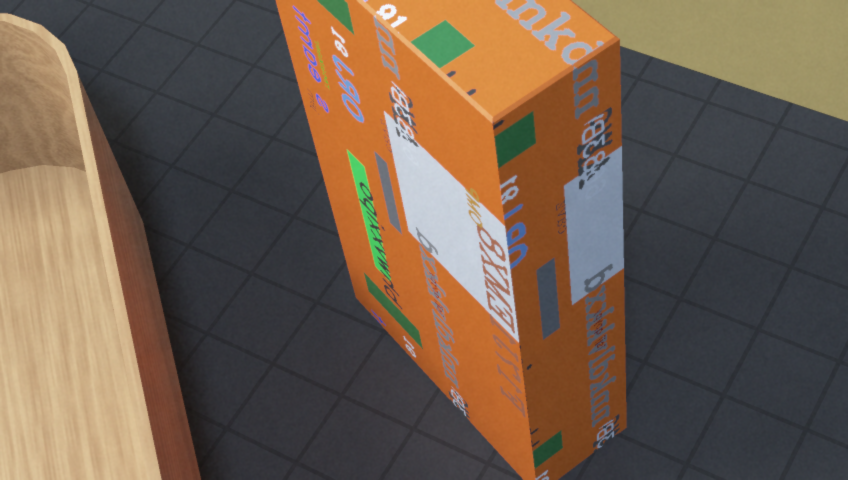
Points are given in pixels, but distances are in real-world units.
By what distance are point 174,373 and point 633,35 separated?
106.0 cm

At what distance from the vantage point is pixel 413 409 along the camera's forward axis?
0.478 m

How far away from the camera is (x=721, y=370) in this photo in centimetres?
47.4

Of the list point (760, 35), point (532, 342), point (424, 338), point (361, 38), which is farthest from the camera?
point (760, 35)

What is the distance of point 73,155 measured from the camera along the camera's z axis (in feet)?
1.781

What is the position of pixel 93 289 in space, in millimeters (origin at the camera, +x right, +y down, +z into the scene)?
(-112, 17, 517)

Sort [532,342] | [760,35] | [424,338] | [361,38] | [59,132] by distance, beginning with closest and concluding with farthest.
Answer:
[361,38] < [532,342] < [424,338] < [59,132] < [760,35]

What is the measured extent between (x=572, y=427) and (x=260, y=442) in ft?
0.334

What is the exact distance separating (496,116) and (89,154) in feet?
0.576

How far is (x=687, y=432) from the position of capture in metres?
0.463

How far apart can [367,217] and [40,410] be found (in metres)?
0.134

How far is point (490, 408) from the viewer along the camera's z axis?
444 mm

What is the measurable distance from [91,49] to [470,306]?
250mm

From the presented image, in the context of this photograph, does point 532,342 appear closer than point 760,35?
Yes

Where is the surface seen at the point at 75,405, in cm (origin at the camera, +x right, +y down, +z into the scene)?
(-11.2, 5.3, 49.0)

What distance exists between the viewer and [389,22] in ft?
1.109

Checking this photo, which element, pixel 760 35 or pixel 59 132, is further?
pixel 760 35

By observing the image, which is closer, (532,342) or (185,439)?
(532,342)

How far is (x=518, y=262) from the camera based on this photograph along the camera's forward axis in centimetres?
36.1

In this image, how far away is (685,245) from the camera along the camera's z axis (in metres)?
0.503

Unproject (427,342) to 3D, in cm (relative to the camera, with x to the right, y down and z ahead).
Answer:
(0.1, 3.1, 46.1)

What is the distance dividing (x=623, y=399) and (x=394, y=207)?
96 mm

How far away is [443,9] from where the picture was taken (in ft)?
1.111
